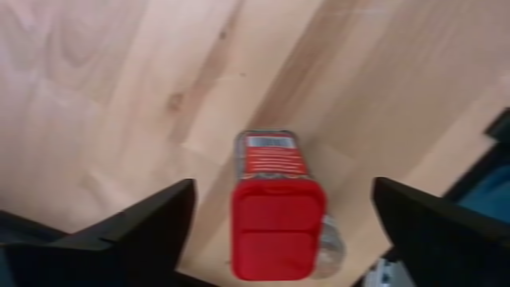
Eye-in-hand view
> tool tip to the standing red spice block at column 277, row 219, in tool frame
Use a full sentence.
The three-part move needed to put the fingertips on the standing red spice block at column 277, row 219 is 0 mm to the left, 22 mm down and 11 mm forward.
